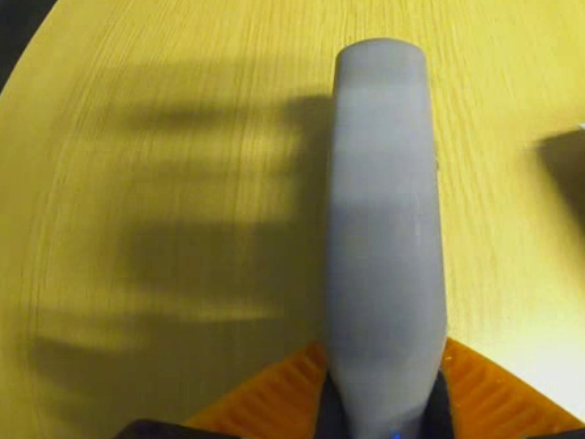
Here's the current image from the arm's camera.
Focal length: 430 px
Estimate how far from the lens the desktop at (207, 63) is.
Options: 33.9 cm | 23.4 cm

23.4 cm

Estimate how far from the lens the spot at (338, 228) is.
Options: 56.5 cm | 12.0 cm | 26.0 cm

12.0 cm

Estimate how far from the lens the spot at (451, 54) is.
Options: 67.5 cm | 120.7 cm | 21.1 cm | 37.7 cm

21.1 cm

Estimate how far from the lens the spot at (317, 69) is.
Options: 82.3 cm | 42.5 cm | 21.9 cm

21.9 cm

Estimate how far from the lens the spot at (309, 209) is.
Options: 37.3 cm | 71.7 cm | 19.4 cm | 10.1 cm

19.4 cm

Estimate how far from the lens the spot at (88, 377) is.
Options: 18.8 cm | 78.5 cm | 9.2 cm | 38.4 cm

18.8 cm

